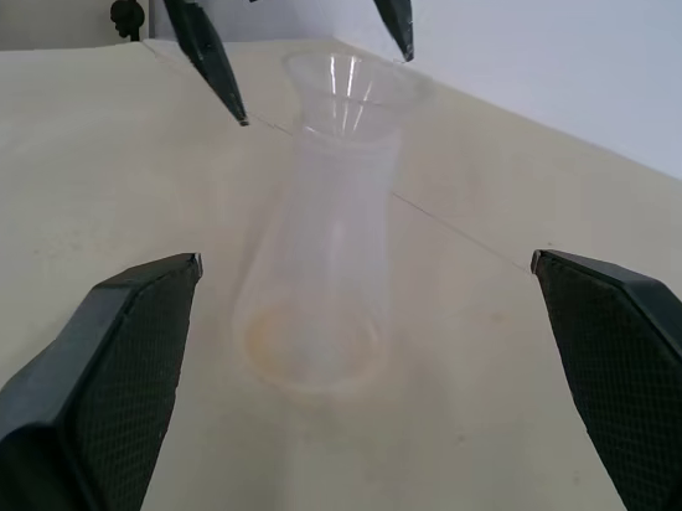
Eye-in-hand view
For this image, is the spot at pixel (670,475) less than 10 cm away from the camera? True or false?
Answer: true
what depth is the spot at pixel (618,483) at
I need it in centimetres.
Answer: about 7.3 cm
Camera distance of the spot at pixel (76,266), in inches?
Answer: about 10.2 in
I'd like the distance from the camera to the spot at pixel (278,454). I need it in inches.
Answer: about 7.4 in
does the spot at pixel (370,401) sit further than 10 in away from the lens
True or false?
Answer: false
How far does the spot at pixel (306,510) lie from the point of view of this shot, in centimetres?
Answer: about 17.0 cm
